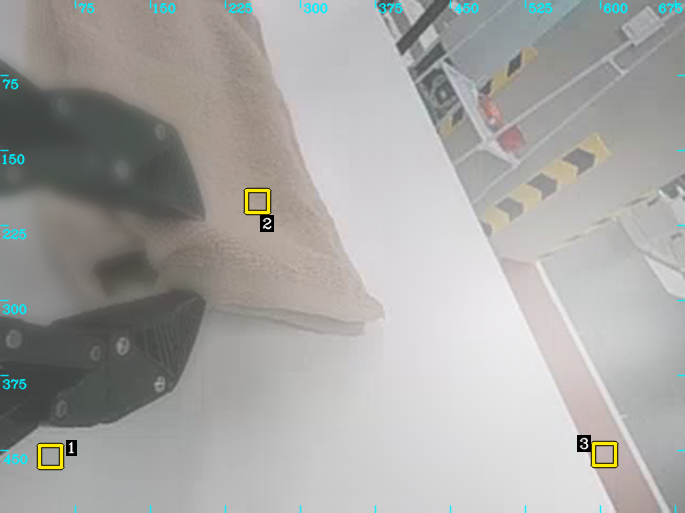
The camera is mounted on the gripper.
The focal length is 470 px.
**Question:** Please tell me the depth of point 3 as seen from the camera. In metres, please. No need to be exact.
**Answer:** 2.2

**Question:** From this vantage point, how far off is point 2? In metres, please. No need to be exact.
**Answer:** 0.3

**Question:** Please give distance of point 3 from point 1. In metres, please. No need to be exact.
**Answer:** 2.6

